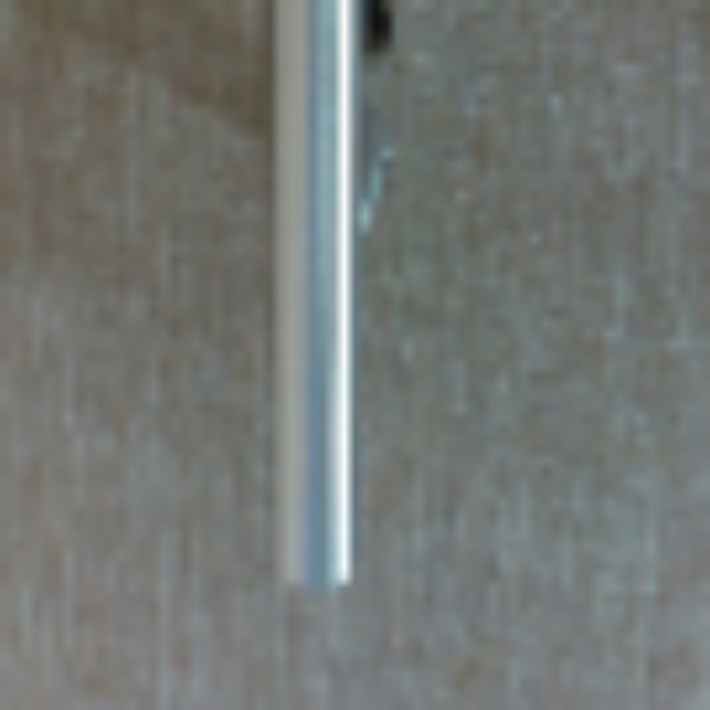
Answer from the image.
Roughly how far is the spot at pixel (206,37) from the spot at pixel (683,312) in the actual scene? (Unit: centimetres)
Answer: 7.8 centimeters
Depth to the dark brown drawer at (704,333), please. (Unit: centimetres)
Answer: 19.8 centimeters
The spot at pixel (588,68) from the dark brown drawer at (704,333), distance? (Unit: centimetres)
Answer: 3.7 centimeters
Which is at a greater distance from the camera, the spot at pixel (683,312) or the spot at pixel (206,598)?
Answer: the spot at pixel (206,598)
